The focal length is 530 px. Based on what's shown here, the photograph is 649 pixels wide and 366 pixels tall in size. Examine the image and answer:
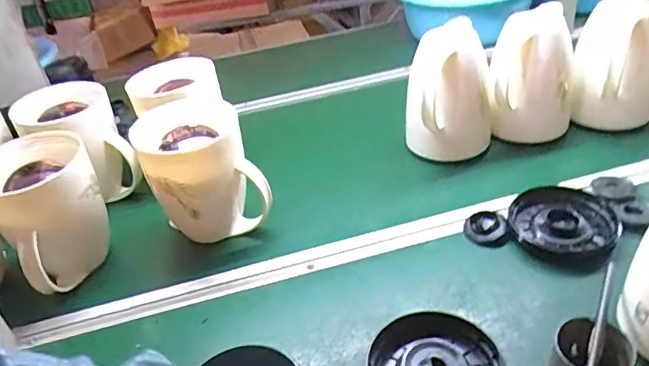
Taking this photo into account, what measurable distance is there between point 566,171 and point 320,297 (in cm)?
46.4

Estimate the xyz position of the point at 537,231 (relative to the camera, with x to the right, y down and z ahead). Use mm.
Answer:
(290, 66, 723)

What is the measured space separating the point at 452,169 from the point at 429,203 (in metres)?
0.08

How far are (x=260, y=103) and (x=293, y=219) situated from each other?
11.52 inches

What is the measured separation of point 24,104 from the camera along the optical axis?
737mm

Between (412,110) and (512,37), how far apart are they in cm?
19.1

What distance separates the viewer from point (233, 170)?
69.1cm

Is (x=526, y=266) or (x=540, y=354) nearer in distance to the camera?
(x=540, y=354)

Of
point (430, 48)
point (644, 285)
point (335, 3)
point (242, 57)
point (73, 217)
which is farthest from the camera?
point (335, 3)

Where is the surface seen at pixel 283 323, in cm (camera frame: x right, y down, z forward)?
(-5.1, 17.6, 66.8)

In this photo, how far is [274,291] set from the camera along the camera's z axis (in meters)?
0.70

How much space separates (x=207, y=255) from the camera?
77.1cm

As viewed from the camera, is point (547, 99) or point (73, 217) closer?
point (73, 217)

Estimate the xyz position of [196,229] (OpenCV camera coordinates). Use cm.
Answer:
(-18.3, 6.7, 76.1)

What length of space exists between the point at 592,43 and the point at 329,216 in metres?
0.51

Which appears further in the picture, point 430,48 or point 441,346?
point 430,48

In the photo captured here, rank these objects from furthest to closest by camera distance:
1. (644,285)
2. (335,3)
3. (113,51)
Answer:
(335,3)
(113,51)
(644,285)

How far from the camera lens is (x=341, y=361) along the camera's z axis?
0.61 m

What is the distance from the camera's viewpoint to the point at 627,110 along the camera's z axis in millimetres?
877

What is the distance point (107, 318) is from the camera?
2.199ft

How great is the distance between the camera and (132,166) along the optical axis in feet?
2.89

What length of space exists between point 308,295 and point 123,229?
30.4cm

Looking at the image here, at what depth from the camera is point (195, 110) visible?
72.7 centimetres
